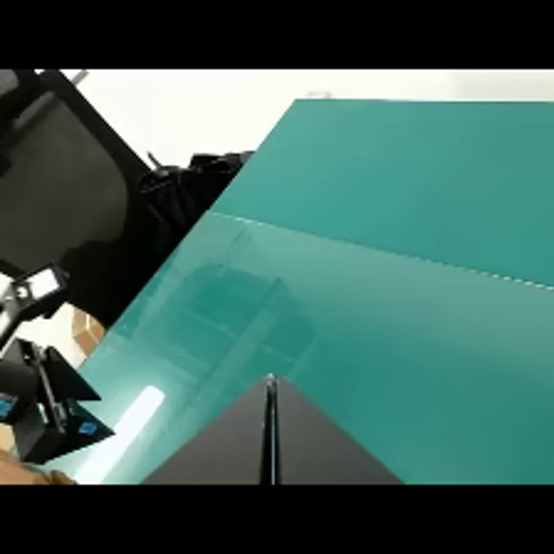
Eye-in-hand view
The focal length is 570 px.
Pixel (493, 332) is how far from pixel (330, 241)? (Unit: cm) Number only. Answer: 28.0
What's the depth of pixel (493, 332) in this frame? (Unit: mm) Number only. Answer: 607
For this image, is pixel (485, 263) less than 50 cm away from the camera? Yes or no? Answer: No
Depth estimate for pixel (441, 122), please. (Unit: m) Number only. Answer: 0.836
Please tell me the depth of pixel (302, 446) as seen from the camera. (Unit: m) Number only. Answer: 0.120
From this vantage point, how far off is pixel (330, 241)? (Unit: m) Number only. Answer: 0.815
